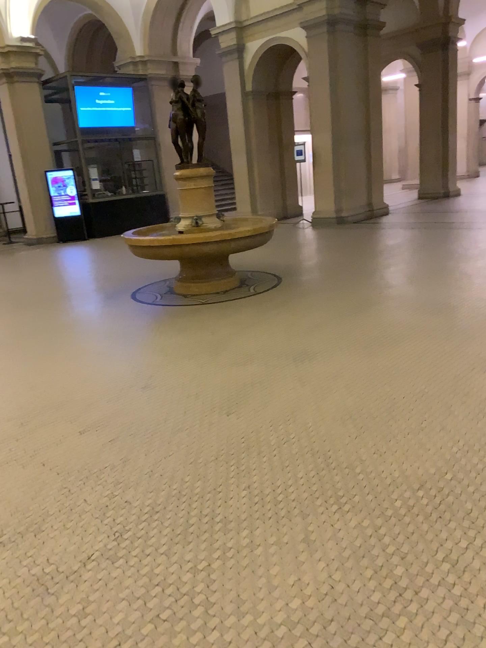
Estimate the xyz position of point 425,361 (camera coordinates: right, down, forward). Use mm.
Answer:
(1305, 321, 3824)

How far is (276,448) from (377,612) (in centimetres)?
115

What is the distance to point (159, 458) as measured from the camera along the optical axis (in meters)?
2.87

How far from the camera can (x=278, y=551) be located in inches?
82.0

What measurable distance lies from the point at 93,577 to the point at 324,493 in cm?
102

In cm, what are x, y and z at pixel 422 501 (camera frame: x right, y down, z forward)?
(77, 79, 230)

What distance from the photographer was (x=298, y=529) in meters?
2.20

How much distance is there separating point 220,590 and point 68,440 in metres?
1.58

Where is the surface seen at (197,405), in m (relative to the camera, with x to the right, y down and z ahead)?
(-0.29, 0.57, 3.49)

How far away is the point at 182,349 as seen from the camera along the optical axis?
4.59m

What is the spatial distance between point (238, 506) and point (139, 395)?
1.55 m

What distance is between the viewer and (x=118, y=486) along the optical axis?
2.64 meters

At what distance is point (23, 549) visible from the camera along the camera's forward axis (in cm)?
226

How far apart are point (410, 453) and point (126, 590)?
1.48m

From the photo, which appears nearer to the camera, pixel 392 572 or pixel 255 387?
pixel 392 572

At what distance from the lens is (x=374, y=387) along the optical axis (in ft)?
11.5

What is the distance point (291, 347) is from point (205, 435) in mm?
1548

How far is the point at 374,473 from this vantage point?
2.54m

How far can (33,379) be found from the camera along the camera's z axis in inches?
167
